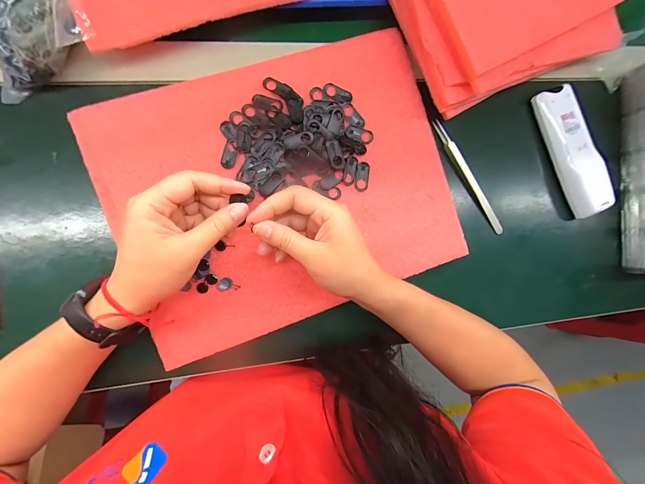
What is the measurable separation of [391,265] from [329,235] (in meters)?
0.118

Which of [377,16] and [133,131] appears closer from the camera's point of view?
[133,131]

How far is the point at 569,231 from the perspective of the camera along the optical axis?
1.262 feet

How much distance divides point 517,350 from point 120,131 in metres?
0.453

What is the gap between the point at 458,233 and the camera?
0.344 meters

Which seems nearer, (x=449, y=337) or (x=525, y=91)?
(x=449, y=337)

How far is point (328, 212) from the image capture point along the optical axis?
0.795 ft

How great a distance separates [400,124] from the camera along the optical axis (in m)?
0.330

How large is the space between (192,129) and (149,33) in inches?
3.32

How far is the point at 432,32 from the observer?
0.289 meters

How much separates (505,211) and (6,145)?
559 millimetres

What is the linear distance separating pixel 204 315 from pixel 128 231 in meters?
0.123

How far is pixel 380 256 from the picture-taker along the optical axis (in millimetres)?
328

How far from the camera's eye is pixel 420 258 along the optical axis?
0.337 meters

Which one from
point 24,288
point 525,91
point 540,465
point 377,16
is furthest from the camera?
point 525,91

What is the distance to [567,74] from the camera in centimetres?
36.4

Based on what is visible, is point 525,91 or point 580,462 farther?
point 525,91

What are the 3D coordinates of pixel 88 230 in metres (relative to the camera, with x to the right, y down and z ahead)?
(-0.234, -0.011, 0.297)

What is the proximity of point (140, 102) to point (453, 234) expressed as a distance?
0.355 m

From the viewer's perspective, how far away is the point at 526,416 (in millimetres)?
241

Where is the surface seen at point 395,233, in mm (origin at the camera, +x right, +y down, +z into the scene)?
(81, -9, 331)

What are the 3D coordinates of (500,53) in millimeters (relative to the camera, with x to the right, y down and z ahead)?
(173, -183, 291)

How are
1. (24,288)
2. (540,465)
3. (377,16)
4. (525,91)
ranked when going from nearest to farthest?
1. (540,465)
2. (24,288)
3. (377,16)
4. (525,91)
